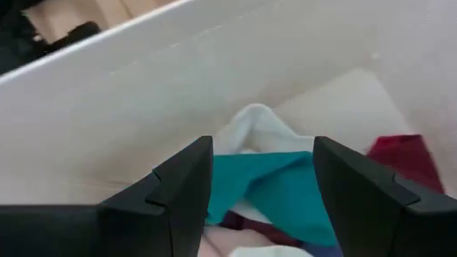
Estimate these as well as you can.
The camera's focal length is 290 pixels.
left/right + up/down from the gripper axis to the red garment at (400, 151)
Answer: The gripper should go 0.147 m to the right and 0.086 m down.
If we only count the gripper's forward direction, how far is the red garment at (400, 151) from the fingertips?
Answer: Close to 0.149 m.
